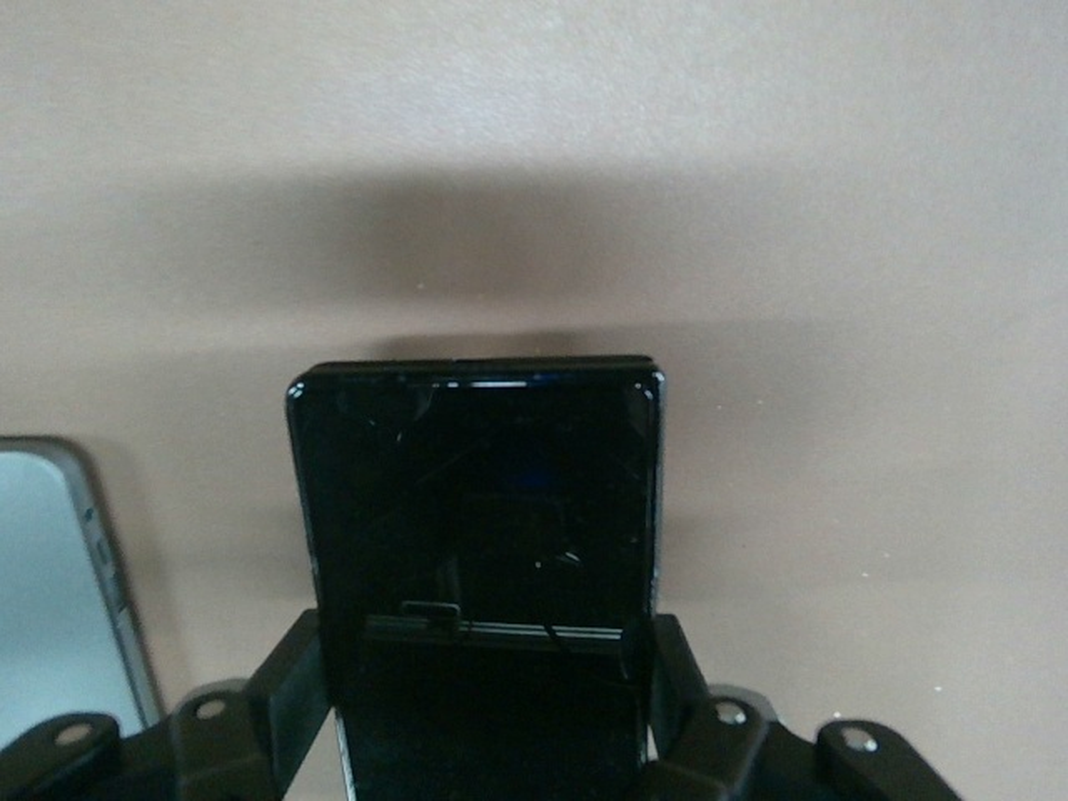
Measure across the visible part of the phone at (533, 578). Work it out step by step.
True span ≈ 7.0 cm
Edge pixels: (316, 584), (655, 576)
Apparent span = √((655 − 316)² + (584 − 576)²) = 339 px
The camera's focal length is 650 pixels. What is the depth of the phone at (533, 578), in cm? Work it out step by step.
Distance = focal length × true span ÷ apparent span = 650 × 7.0 ÷ 339 = 13.4 cm
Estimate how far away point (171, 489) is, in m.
0.181
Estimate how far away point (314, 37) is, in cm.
14.4
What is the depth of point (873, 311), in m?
0.167
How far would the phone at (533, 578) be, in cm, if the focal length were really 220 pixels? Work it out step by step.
Distance = focal length × true span ÷ apparent span = 220 × 7.0 ÷ 339 = 4.5 cm
